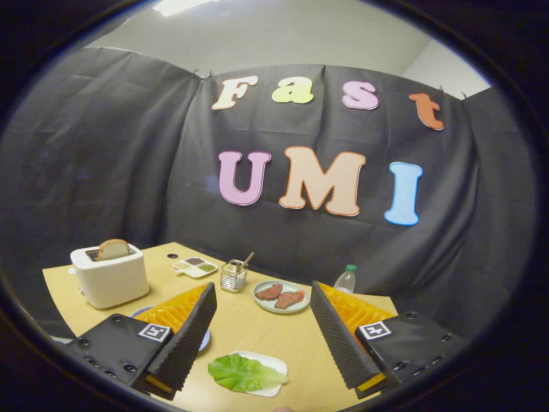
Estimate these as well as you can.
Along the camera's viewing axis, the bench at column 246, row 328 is 42 centimetres out.
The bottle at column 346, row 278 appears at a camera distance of 47 centimetres.
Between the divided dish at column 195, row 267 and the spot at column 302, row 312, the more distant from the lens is the divided dish at column 195, row 267.
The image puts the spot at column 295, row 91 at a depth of 79 centimetres.
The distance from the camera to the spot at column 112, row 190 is 69 centimetres.
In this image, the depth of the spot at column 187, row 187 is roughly 100 centimetres.
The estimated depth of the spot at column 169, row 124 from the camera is 94 centimetres.
